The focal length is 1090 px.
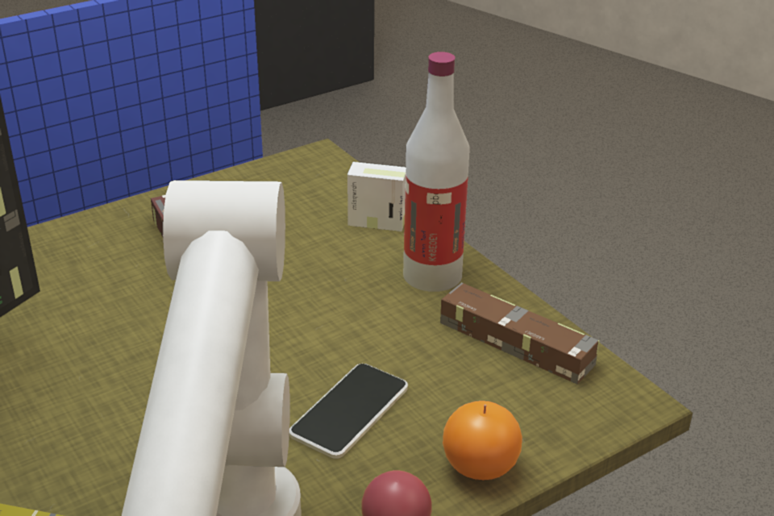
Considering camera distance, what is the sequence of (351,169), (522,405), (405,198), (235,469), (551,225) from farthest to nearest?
(551,225), (351,169), (405,198), (522,405), (235,469)

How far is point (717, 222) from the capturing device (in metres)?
2.708

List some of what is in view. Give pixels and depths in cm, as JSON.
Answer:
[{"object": "box", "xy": [376, 196], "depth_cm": 147.0}]

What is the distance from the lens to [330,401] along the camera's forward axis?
1.192 m

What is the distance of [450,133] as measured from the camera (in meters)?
1.271

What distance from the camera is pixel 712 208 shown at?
276.3 centimetres

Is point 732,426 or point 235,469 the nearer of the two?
point 235,469

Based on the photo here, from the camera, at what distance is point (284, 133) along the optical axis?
10.088 feet

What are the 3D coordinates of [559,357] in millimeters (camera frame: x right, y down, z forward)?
(194, 112, 1229)

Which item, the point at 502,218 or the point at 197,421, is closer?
the point at 197,421

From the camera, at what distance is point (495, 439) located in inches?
41.94

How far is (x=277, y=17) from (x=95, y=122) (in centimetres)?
139.9

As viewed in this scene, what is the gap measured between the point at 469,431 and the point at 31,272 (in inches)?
20.77

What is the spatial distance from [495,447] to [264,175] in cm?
69.6

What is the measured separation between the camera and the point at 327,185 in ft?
5.242

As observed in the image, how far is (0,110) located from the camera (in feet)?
3.659

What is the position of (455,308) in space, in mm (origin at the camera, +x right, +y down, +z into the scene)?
(81, 60, 1296)

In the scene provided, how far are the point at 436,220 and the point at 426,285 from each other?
0.097 meters
